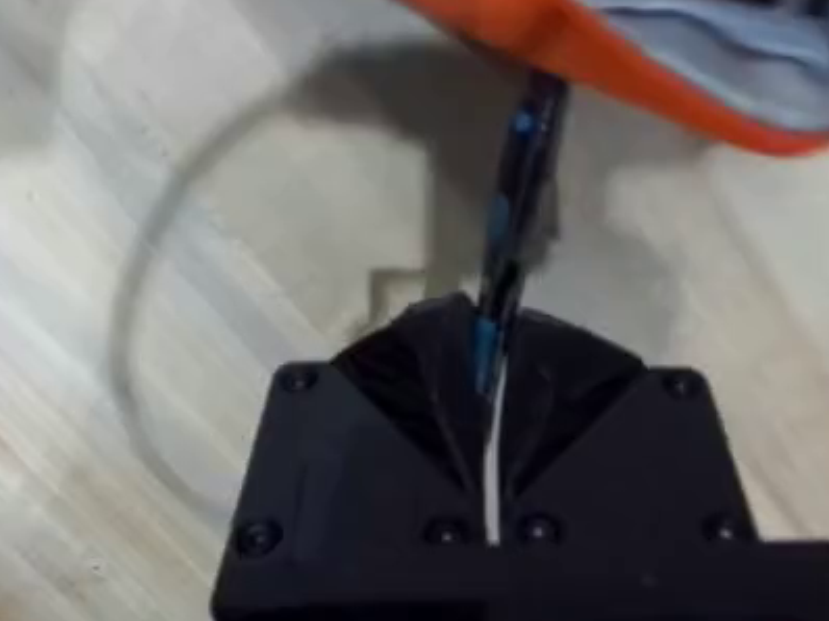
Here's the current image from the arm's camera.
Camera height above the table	247 millimeters
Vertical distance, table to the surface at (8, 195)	0 millimeters
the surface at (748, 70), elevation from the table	54 millimeters
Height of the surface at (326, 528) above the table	165 millimeters
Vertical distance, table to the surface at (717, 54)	53 millimeters
